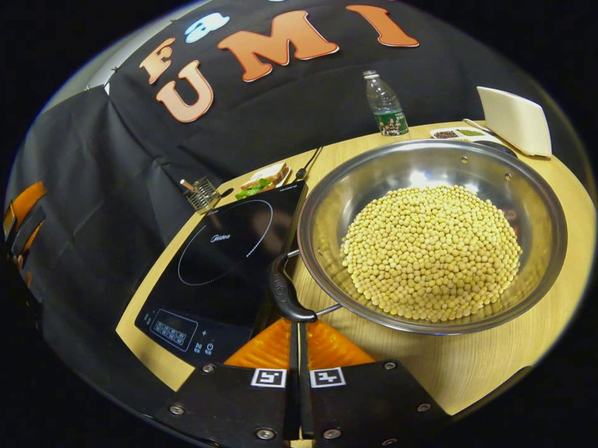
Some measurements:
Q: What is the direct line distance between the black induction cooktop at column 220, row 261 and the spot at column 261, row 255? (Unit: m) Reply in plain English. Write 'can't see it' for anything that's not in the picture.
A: I get 0.067 m.
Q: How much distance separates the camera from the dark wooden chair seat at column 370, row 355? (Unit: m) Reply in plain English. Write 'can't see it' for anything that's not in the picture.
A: can't see it
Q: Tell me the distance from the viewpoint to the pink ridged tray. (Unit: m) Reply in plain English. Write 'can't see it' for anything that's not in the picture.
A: can't see it
